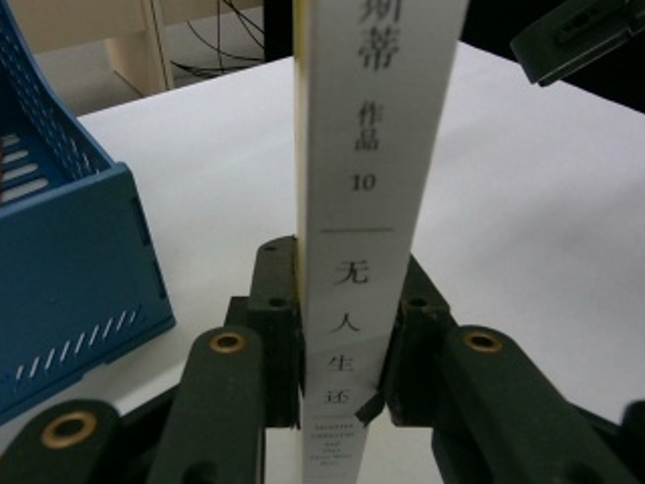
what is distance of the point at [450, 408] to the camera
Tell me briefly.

In this image, the depth of the point at [450, 408] is roughly 0.075m.

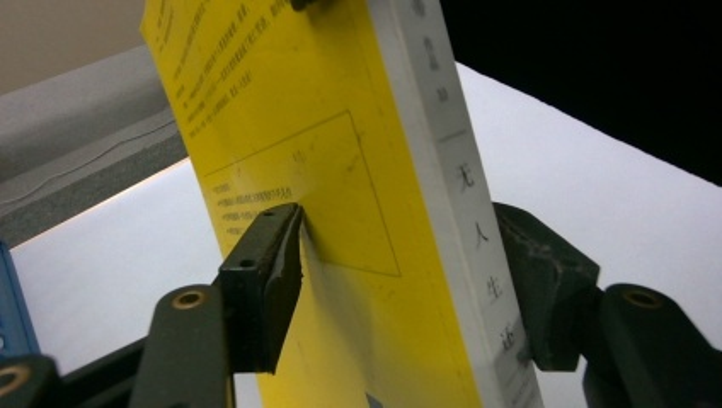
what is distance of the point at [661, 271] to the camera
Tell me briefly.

In this image, the depth of the point at [661, 271] is roughly 0.245m.

